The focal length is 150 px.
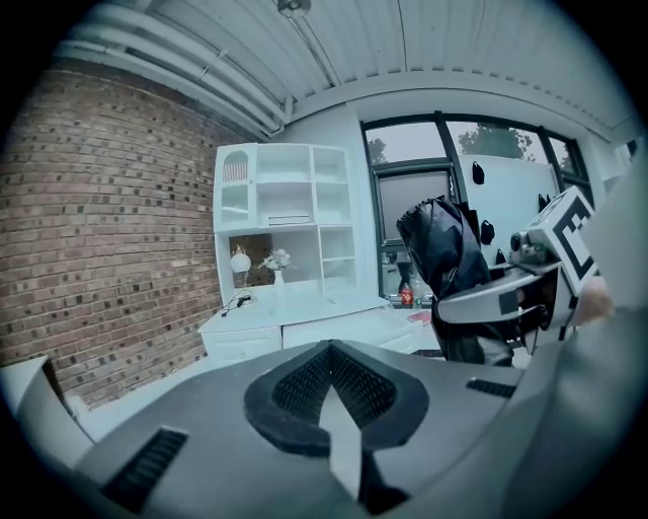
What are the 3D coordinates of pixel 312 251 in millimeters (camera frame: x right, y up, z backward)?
(-144, 101, -1519)

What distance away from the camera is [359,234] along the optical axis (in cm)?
112.2

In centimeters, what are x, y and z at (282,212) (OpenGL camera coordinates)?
(-35.4, 40.2, -118.0)

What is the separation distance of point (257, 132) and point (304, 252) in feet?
4.894

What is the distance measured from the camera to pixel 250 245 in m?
1.400

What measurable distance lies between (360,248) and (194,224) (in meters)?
1.253

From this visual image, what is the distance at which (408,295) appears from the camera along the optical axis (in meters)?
1.469

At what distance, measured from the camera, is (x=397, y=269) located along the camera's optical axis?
1.621 meters

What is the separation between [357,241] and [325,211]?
0.398 m

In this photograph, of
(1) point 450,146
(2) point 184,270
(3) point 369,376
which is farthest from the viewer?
(1) point 450,146

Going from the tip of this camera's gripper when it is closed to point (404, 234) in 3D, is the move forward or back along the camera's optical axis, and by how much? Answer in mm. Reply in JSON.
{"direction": "forward", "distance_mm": 50}

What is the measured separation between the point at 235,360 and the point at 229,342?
0.340 feet

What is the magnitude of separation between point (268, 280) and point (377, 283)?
1126mm

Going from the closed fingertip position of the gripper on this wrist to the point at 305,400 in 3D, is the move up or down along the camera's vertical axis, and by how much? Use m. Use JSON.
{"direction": "down", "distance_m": 0.028}

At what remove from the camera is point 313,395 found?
0.078 m

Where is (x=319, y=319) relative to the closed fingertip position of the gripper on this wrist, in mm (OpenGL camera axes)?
(-43, -225, -598)

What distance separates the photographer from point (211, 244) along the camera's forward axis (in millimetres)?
1025

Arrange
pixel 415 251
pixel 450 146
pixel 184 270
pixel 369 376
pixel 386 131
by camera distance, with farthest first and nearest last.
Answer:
pixel 386 131 → pixel 450 146 → pixel 184 270 → pixel 415 251 → pixel 369 376

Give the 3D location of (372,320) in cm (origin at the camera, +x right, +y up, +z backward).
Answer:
(22.4, -29.1, -71.2)

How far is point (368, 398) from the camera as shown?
0.064m

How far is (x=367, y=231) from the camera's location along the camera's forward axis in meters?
1.251

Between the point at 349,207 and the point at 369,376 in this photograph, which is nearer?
the point at 369,376

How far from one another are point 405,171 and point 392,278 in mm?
1169

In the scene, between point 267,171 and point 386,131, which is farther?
point 386,131

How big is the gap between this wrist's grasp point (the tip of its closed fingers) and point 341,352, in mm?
22

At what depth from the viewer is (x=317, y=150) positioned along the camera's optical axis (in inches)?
40.04
